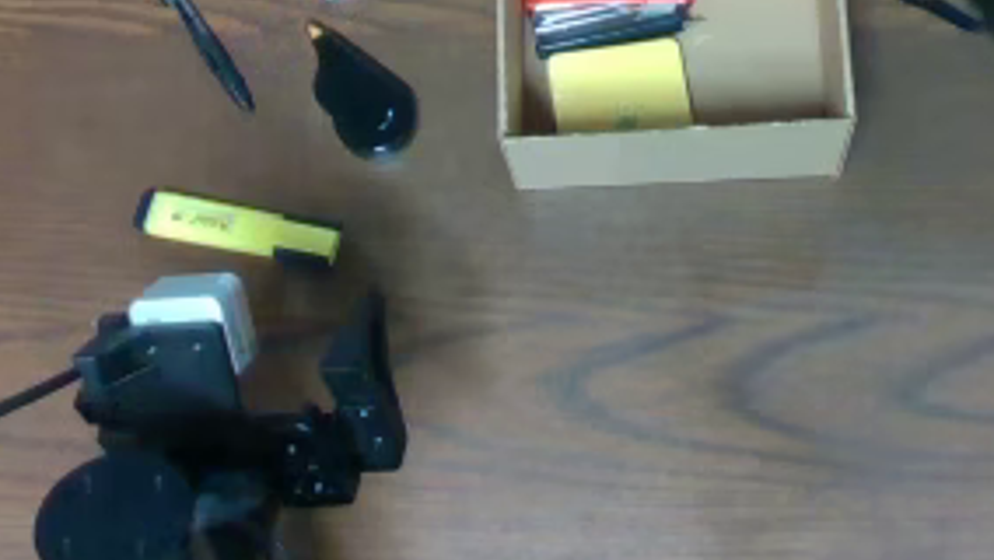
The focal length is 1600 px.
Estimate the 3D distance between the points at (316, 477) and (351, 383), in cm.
4.8
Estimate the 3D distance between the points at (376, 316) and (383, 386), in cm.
3.3
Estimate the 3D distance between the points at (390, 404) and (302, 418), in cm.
6.7
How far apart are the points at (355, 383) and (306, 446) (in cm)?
3.4
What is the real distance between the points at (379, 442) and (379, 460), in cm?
1.5
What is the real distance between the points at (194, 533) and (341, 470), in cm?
12.2
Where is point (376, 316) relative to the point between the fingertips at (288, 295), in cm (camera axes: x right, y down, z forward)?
4.8, 0.8, -2.2
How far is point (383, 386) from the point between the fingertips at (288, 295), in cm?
7.2
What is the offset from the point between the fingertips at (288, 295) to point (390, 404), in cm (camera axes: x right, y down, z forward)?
5.6, 4.8, -3.3
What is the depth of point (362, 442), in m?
0.731
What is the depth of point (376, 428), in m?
0.722
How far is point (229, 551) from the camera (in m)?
0.667
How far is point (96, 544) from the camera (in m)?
0.582
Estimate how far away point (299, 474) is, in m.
0.717
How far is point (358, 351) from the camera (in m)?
0.717
